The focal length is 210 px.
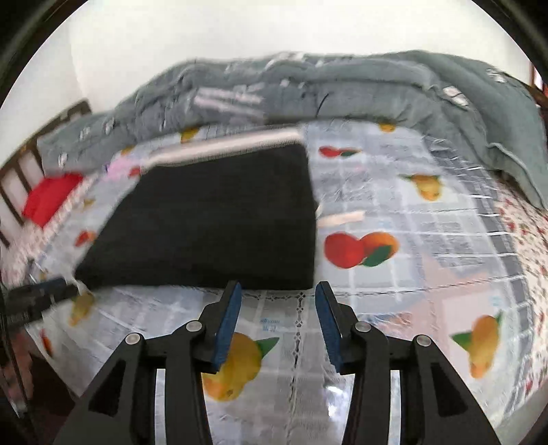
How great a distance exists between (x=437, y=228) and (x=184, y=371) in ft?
0.896

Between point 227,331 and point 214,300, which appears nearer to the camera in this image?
point 227,331

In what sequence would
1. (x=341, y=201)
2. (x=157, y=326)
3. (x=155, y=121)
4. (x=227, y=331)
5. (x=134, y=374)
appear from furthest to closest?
1. (x=155, y=121)
2. (x=341, y=201)
3. (x=157, y=326)
4. (x=227, y=331)
5. (x=134, y=374)

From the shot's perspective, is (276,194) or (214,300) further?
(276,194)

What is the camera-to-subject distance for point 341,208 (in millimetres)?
253

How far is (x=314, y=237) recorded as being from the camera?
183mm

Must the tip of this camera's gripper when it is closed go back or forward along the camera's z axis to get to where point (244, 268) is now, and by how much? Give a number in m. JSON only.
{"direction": "forward", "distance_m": 0.041}

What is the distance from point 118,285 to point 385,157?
18.15 inches

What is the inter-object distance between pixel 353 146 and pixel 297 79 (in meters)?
0.191

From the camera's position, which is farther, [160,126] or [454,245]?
[160,126]

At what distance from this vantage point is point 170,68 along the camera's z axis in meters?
0.438

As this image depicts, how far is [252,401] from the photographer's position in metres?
0.122

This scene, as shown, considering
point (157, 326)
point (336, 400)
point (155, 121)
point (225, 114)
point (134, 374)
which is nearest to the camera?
point (134, 374)

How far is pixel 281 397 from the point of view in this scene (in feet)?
0.403

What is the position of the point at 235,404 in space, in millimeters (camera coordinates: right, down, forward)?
(-33, 132, 121)

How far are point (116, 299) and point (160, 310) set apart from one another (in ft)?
0.250

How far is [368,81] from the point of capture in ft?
1.068

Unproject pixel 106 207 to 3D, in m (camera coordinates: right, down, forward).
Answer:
(-0.374, -0.056, 0.344)

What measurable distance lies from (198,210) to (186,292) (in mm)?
88

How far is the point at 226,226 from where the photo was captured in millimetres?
193

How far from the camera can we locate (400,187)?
26.3cm

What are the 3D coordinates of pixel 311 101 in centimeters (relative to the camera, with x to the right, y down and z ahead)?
(7.0, -27.3, 37.6)

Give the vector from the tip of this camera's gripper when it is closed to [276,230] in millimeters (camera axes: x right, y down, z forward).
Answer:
(-2, -38, 54)

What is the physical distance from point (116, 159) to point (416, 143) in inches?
32.48

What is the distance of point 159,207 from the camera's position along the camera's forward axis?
23.6 cm

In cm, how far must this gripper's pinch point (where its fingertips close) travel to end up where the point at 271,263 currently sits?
4.3

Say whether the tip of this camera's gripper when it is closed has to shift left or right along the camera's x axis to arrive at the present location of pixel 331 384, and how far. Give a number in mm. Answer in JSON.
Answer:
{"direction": "right", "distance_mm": 38}
